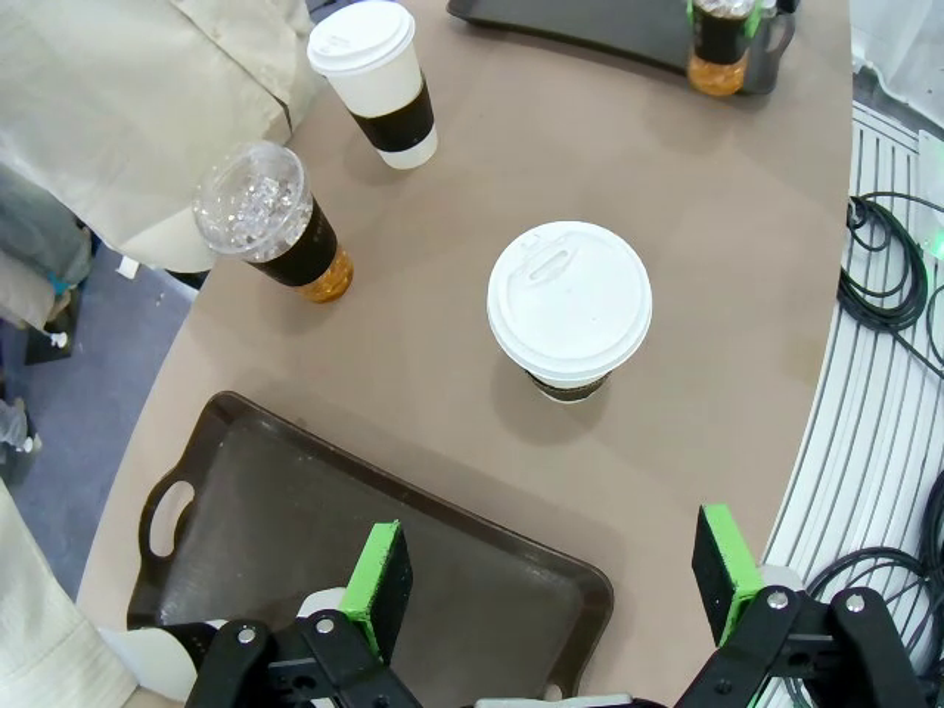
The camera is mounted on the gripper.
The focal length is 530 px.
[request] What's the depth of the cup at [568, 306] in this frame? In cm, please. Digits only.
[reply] 27.4
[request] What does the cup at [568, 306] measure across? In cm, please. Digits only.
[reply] 8.9
